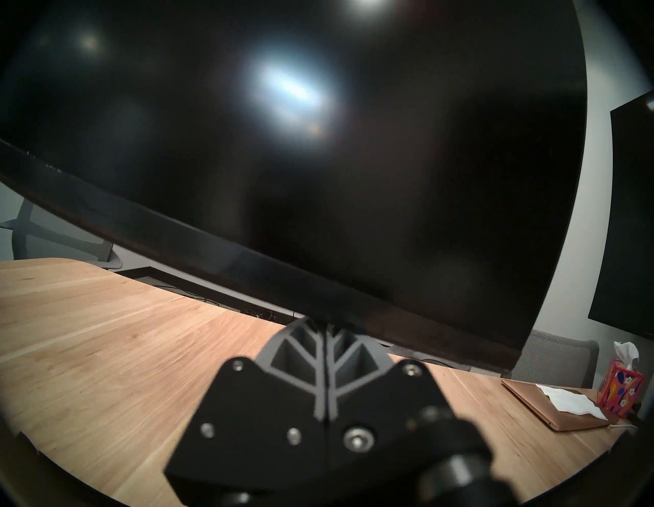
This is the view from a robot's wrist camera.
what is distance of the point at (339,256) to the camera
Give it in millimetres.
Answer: 95 millimetres.
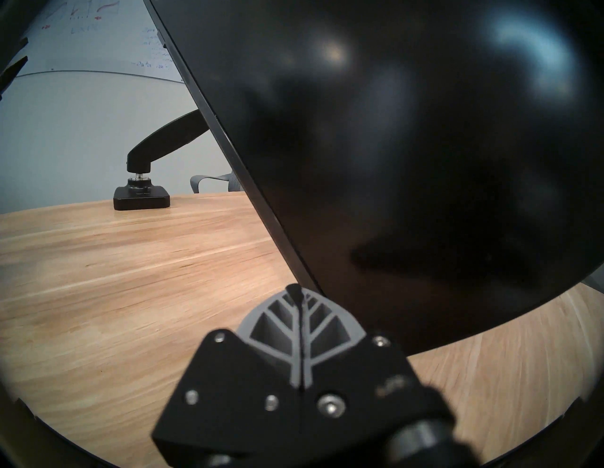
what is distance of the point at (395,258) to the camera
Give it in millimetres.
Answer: 150 millimetres.
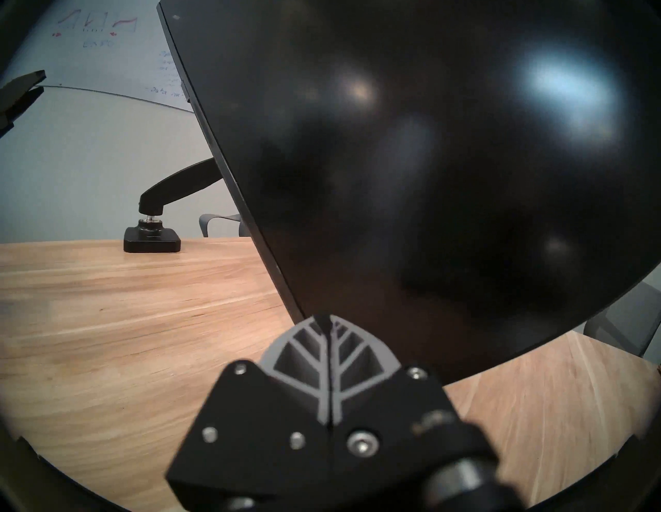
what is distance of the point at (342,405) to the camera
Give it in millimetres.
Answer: 65 millimetres.
